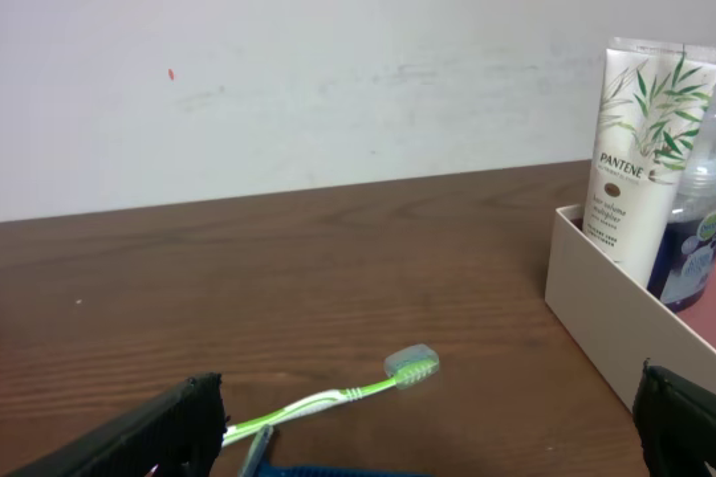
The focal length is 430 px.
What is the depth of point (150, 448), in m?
0.070
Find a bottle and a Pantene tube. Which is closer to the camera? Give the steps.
Bottle: pixel (702, 211), depth ≈ 30.2 cm
Pantene tube: pixel (660, 74), depth ≈ 23.8 cm
Compare the depths: 23.8 < 30.2
Closer: Pantene tube
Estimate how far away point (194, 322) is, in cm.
38.2
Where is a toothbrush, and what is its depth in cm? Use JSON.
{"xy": [413, 363], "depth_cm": 31.8}
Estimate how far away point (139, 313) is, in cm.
39.6
